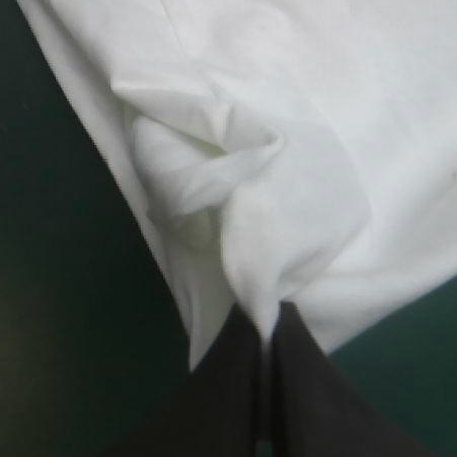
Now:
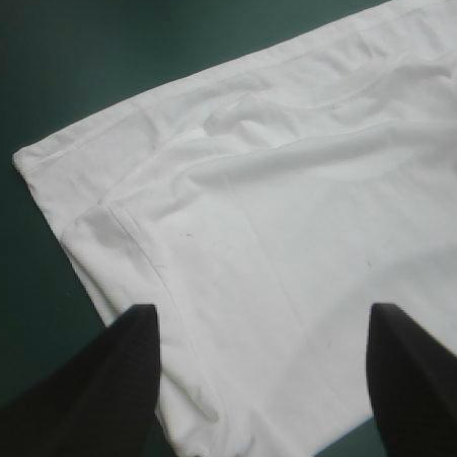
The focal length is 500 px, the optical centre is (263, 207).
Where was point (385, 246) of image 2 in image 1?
out of view
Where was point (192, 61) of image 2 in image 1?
out of view
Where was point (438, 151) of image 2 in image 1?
out of view
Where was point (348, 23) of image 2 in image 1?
out of view
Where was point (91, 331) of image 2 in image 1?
[59, 175]
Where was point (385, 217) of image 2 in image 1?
out of view
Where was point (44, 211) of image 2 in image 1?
out of view
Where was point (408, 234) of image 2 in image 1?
out of view
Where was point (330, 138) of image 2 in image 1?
out of view
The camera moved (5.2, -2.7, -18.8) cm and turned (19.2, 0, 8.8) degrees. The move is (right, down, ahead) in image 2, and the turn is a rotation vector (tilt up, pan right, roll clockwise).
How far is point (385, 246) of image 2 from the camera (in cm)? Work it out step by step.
Match in image 1: out of view, so can't triangulate
Estimated depth ≈ 44.0 cm
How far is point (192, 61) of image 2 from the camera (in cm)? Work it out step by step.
Match in image 1: out of view, so can't triangulate
Estimated depth ≈ 49.3 cm
